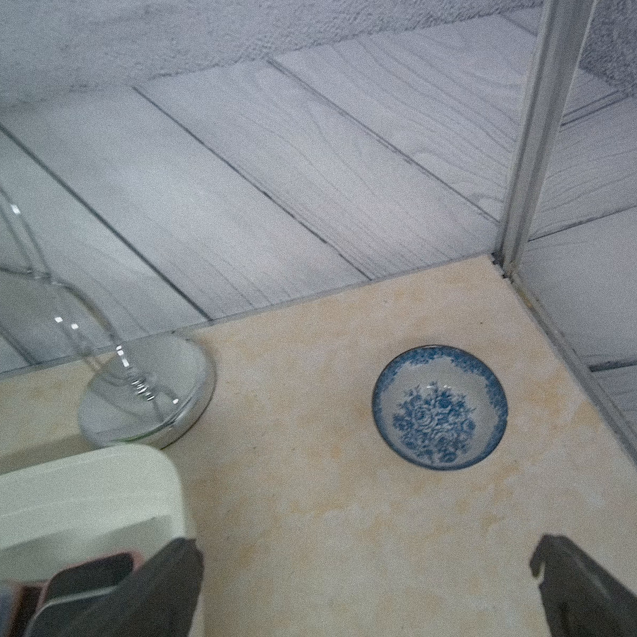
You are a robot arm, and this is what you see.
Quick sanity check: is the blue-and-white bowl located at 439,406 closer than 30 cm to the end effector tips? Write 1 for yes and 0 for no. 1
